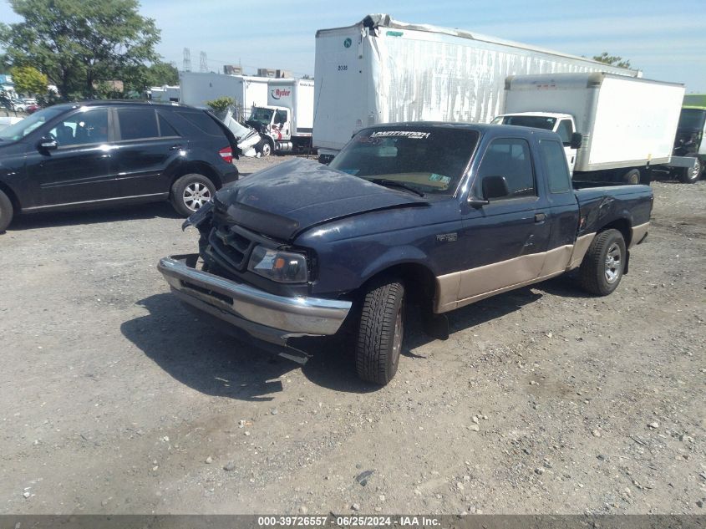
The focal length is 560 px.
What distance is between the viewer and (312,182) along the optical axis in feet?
13.7

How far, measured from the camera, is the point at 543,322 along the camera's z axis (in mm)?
5547

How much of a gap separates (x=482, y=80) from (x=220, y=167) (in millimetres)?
7979

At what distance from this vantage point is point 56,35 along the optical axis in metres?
21.7

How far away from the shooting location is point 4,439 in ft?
10.6

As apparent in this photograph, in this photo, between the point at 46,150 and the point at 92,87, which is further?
the point at 92,87

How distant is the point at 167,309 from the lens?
16.9ft

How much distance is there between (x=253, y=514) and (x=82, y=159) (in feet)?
21.7

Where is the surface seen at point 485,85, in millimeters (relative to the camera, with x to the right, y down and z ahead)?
(3379, -4548, 14133)

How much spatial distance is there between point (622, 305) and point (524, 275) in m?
1.84

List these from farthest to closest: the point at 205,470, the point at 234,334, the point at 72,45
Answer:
the point at 72,45 → the point at 234,334 → the point at 205,470

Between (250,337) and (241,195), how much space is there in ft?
3.49

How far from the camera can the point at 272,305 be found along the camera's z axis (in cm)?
343

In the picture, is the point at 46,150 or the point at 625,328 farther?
the point at 46,150

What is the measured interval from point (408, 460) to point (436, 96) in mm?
11138

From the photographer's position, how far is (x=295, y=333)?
3543mm

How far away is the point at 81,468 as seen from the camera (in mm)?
3033

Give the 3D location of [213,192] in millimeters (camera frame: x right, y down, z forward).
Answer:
(-2278, -1173, 9070)

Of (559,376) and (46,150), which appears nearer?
(559,376)

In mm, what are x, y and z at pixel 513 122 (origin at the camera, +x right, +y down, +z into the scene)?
(3762, -3331, 13031)

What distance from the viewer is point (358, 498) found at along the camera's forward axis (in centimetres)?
296

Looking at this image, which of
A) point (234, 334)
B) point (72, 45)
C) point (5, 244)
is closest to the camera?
point (234, 334)

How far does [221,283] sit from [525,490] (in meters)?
2.21
